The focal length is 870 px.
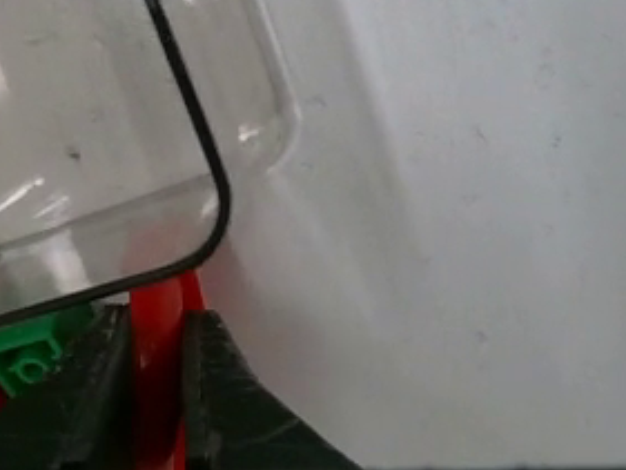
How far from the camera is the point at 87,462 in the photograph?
82mm

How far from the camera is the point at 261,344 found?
0.545 ft

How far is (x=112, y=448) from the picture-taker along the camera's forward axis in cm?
9.9

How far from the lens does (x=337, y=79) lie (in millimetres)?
151

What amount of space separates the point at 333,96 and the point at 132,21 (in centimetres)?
3.8

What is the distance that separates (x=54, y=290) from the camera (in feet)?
0.55

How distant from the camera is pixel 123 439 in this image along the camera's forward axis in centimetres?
11.0

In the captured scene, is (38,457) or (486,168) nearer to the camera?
(38,457)

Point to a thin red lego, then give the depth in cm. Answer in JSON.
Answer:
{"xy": [154, 410], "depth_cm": 13.0}

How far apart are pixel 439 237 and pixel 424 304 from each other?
13 mm

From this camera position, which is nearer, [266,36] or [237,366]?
[237,366]

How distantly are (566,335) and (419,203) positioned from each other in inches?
1.36

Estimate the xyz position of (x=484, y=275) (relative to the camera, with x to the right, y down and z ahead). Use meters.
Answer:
(0.029, 0.007, 0.158)

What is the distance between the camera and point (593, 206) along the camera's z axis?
0.501 feet

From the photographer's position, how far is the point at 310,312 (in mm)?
163

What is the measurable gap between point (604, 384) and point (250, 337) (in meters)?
0.06

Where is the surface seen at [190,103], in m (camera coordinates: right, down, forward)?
(-0.022, -0.023, 0.154)

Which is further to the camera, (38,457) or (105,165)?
(105,165)
